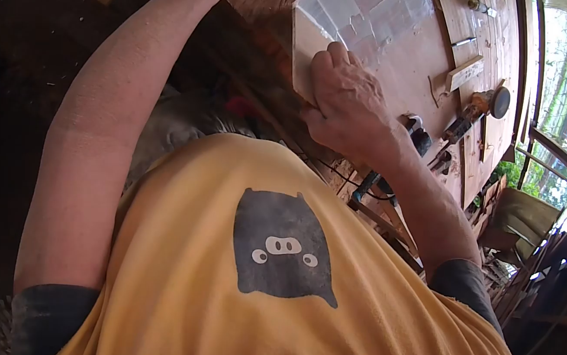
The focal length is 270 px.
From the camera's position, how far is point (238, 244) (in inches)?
7.21

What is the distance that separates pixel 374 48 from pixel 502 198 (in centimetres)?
288.7

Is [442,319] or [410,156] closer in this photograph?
[442,319]

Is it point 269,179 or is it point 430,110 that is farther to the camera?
point 430,110

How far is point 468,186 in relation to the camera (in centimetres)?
115.8

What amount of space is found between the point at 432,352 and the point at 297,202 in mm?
172

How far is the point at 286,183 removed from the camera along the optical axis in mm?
263

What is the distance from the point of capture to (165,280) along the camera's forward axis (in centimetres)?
14.2

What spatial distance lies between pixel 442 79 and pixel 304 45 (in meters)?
0.51

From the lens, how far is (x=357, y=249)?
0.687 feet

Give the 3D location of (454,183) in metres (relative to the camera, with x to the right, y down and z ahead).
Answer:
(0.760, 0.028, 1.013)

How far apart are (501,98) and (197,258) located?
3.104 ft

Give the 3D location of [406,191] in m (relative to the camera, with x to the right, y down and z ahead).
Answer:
(0.149, 0.017, 0.300)

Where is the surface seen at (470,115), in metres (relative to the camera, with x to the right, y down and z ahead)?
(0.594, -0.196, 0.676)

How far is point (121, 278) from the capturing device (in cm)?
13.6

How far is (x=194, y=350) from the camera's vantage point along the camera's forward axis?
0.372ft

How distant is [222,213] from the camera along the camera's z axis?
0.20 m

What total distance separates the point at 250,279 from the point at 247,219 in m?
0.06

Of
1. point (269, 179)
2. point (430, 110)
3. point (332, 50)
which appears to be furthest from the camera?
point (430, 110)

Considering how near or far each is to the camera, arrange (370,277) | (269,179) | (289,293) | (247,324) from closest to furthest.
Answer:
(247,324), (289,293), (370,277), (269,179)

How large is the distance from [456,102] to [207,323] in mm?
897

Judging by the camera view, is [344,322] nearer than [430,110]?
Yes

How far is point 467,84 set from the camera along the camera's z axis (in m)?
0.66
